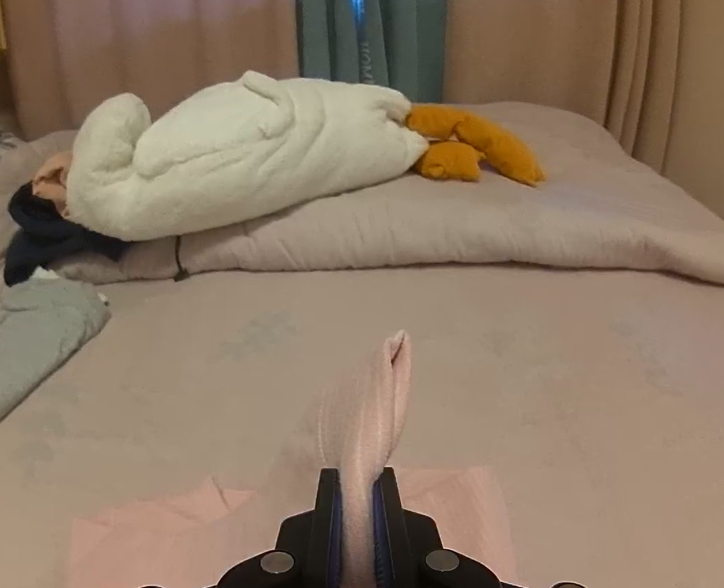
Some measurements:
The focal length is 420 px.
Depth estimate for the spot at pixel (250, 234), please. Answer in a sentence. The spot at pixel (250, 234) sits about 21.7 inches away.
Distance of the spot at pixel (14, 303) from the lens? Tell me briefly. 18.4 inches from the camera.
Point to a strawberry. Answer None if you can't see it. None
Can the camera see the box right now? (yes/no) No
